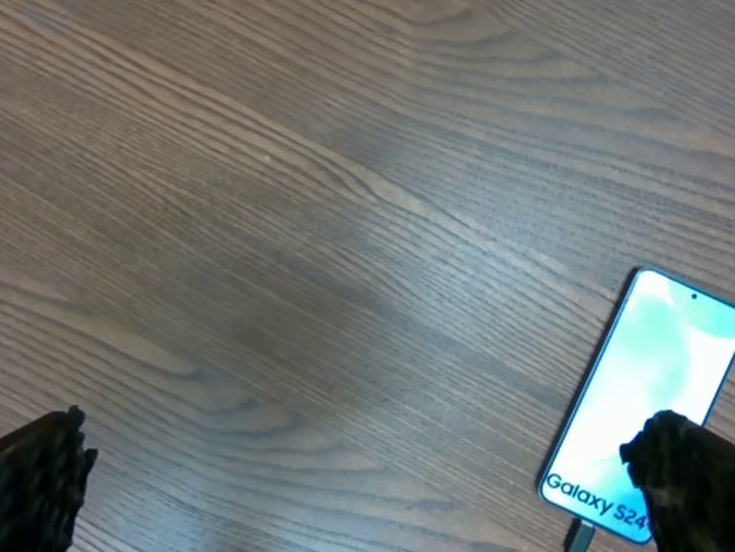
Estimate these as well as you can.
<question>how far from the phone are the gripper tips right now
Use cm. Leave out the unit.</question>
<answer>31.4</answer>
